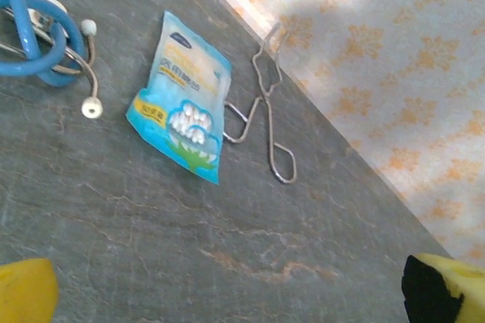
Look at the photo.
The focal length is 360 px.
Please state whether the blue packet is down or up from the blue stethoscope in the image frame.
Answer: down
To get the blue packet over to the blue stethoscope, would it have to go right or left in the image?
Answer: left
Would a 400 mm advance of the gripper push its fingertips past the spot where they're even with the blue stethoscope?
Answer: yep
